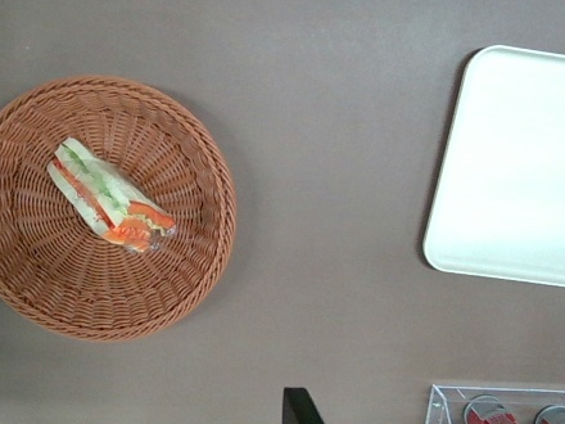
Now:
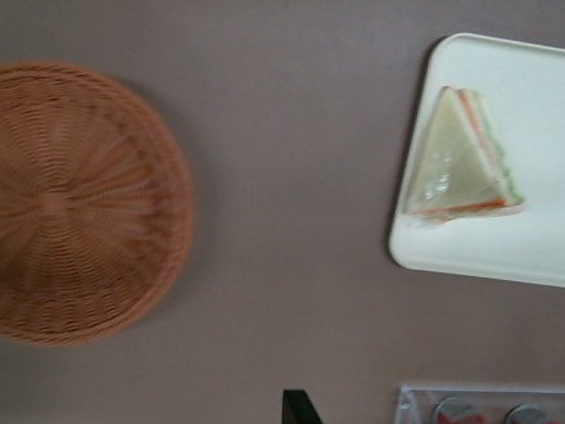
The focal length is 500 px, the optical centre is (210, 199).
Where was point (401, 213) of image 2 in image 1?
[434, 218]
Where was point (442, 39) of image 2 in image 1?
[477, 50]
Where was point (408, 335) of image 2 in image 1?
[440, 336]
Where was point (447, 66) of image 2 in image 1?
[481, 76]
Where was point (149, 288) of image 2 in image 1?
[195, 288]
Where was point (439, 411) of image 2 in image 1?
[470, 410]
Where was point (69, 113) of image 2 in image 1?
[120, 123]
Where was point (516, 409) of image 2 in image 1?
[547, 409]
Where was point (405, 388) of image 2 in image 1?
[436, 387]
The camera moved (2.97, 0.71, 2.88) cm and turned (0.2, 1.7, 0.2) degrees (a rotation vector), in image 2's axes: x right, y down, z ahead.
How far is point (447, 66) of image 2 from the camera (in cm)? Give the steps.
Same point in image 1: (481, 76)
Lens distortion: small
Corrected for the turn = (481, 76) rotated by (-0.2, -1.7, -0.2) degrees = (461, 79)
Shift in x = 461 - 447 = 14 px
Pixels from centre = 461 - 210 = 251 px
Depth = (focal length * move right - pixels from centre * move ahead) / shift = (500 * 2.97 - 251 * 2.88) / 14 = (1485 - 722.88) / 14 = 762.12 / 14 = 54.4 cm
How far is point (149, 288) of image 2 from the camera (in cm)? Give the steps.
Same point in image 1: (195, 288)
Lens distortion: small
Corrected for the turn = (195, 288) rotated by (-0.2, -1.7, -0.2) degrees = (180, 290)
Shift in x = 180 - 149 = 31 px
Pixels from centre = 180 - 210 = -30 px
Depth = (focal length * move right - pixels from centre * move ahead) / shift = (500 * 2.97 - (-30) * 2.88) / 31 = (1485 - (-86.4)) / 31 = 1571.4 / 31 = 50.7 cm
